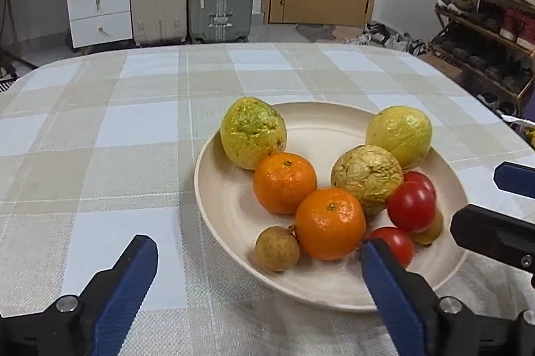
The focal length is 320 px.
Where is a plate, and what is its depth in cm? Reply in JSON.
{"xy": [322, 131], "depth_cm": 32.7}
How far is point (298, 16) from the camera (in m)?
2.956
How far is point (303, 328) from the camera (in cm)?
17.2
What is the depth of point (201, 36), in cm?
199.5
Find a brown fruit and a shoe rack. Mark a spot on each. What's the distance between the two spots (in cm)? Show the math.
Brown fruit: pixel (276, 246), depth ≈ 19.0 cm
Shoe rack: pixel (498, 89), depth ≈ 138.5 cm
Offset across the image ≈ 142.4 cm
Depth offset = 138.5 - 19.0 = 119.5 cm
Straight-line distance = sqrt(offset across the image^2 + depth offset^2) = sqrt(142.4^2 + 119.5^2) = 185.9 cm
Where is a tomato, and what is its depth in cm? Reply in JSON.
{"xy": [399, 241], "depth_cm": 18.6}
